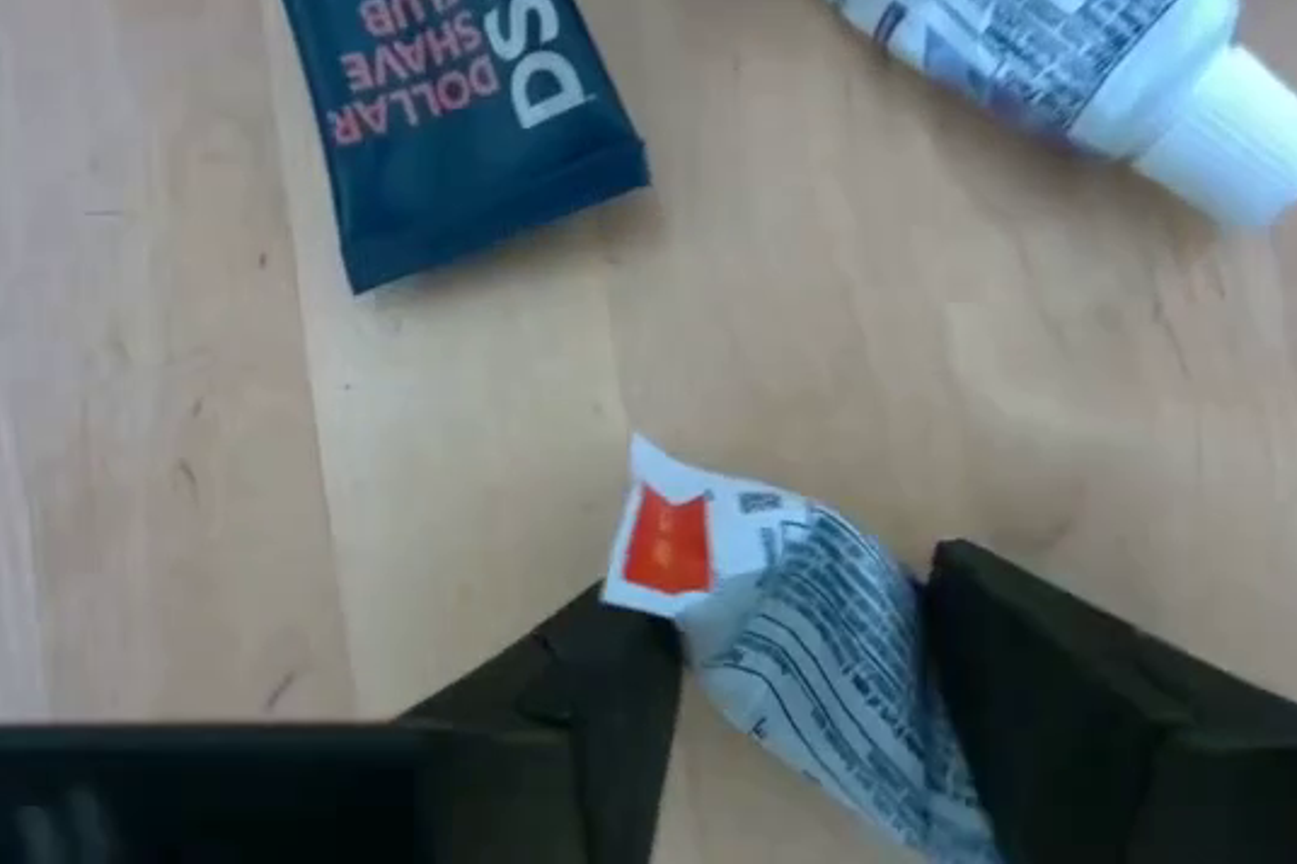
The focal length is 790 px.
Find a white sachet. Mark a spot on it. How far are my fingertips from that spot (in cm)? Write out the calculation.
Where the fingertips would meet: at (802, 567), depth ≈ 10.9 cm
White sachet: at (794, 608), depth ≈ 8.1 cm
Ahead = object depth - fingertip depth = 8.1 - 10.9 = -2.8 cm
Right of the fingertips ≈ -0.4 cm
Down from the fingertips ≈ 0.0 cm
Straight-line distance = sqrt(ahead^2 + right^2 + down^2) = sqrt((-2.8)^2 + (-0.4)^2 + 0.0^2) = 2.8 cm
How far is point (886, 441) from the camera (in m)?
0.09
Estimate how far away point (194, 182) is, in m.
0.09
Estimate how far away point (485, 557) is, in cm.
9.5
